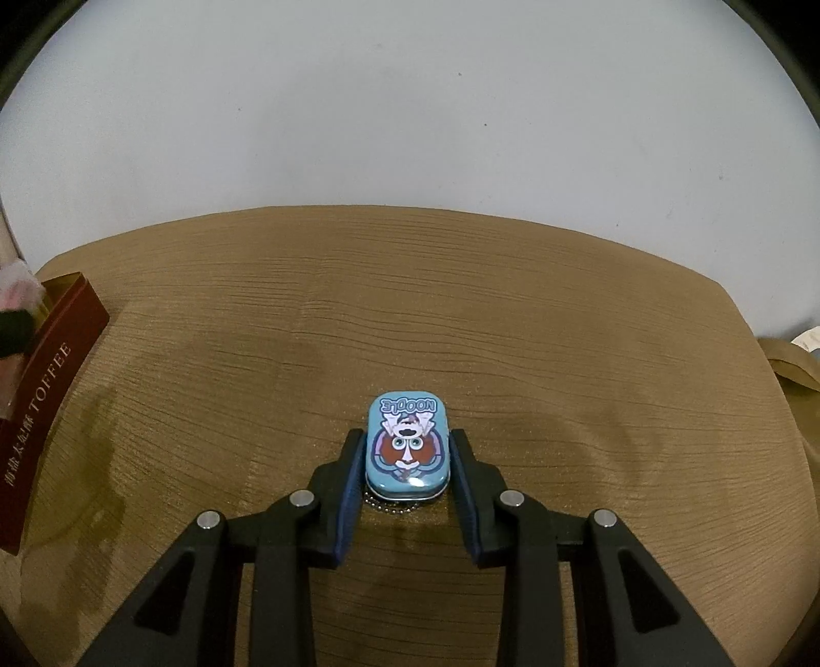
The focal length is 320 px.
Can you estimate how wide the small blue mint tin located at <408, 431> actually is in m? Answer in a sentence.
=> Edge to edge, the small blue mint tin located at <408, 431> spans 0.029 m.
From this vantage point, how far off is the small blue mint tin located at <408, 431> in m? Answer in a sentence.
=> The range from the camera to the small blue mint tin located at <408, 431> is 0.115 m.
